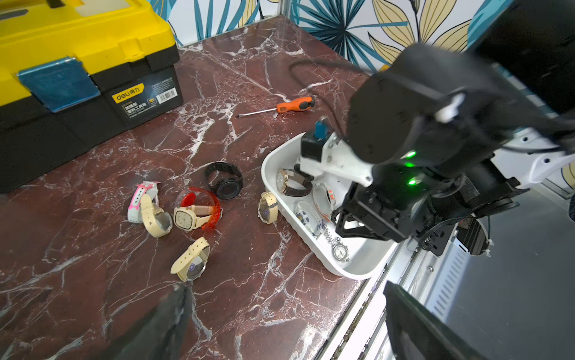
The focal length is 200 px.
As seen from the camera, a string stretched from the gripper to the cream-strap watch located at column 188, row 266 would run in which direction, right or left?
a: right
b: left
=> b
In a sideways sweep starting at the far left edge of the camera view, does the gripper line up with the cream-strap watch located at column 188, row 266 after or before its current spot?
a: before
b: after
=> a
